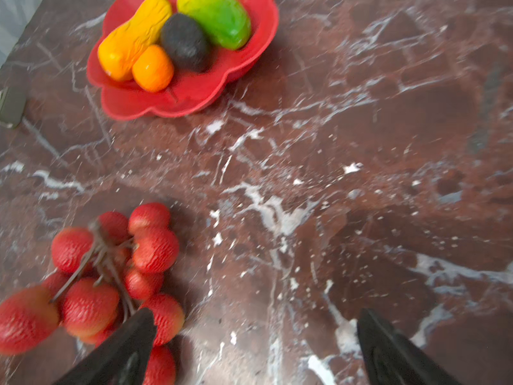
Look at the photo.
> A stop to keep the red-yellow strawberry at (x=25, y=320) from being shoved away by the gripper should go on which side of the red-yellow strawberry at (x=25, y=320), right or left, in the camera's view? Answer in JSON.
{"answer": "left"}
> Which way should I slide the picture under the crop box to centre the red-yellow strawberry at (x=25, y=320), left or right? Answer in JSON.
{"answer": "right"}
